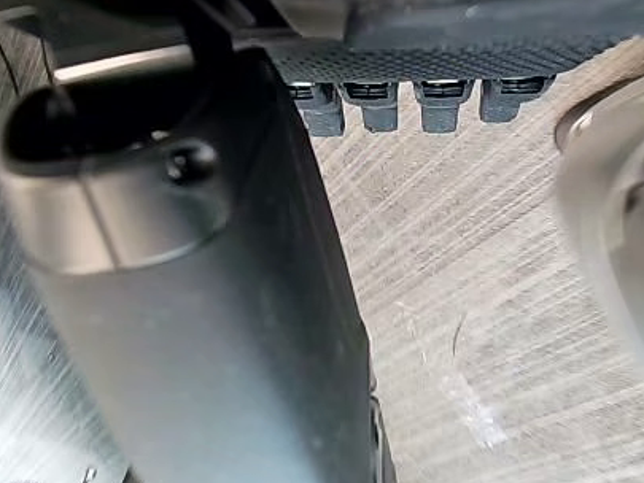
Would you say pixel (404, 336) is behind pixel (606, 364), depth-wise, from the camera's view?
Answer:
yes
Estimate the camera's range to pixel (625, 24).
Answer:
I'd say 57 mm.
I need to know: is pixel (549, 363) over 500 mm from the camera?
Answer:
yes
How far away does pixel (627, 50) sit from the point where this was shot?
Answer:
Estimated at 472 mm.
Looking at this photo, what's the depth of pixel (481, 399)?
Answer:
774 mm or so.
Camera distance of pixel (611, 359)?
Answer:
Roughly 617 mm from the viewpoint.
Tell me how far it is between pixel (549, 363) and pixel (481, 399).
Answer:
Approximately 147 mm.
